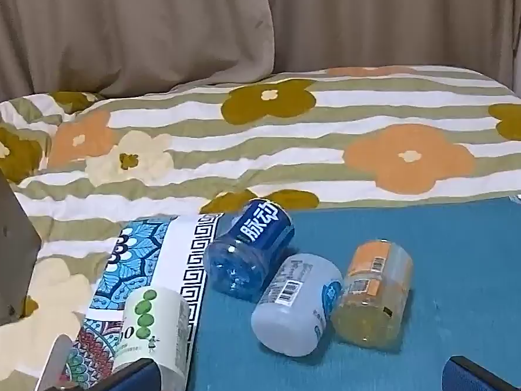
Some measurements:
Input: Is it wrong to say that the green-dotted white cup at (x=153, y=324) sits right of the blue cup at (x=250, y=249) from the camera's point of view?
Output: yes
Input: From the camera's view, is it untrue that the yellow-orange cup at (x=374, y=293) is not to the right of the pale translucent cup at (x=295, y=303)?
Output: yes
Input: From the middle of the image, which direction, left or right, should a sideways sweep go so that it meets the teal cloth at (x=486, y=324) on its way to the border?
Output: right
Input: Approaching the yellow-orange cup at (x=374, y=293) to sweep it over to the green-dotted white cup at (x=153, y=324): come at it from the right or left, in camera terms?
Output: right
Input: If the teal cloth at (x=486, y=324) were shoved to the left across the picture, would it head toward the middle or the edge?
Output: the middle
